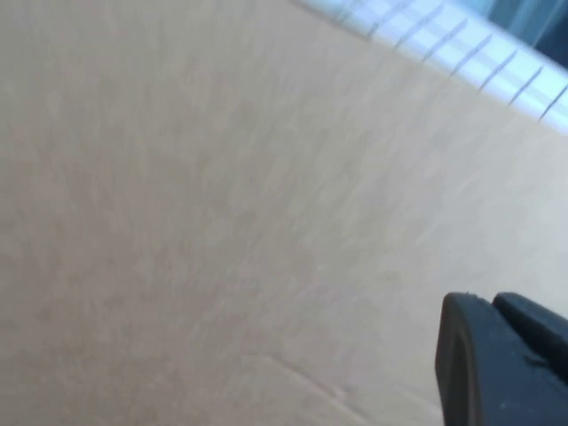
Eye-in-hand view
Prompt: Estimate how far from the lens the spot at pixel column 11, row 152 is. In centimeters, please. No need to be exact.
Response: 38

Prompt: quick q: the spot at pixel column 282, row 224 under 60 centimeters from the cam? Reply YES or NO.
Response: YES.

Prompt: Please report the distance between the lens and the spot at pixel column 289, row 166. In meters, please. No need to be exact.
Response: 0.38

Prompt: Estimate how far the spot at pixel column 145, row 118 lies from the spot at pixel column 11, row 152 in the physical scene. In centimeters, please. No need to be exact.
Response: 10

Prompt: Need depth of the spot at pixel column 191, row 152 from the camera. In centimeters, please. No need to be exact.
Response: 38

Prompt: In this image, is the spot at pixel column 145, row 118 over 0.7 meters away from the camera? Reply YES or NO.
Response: NO.

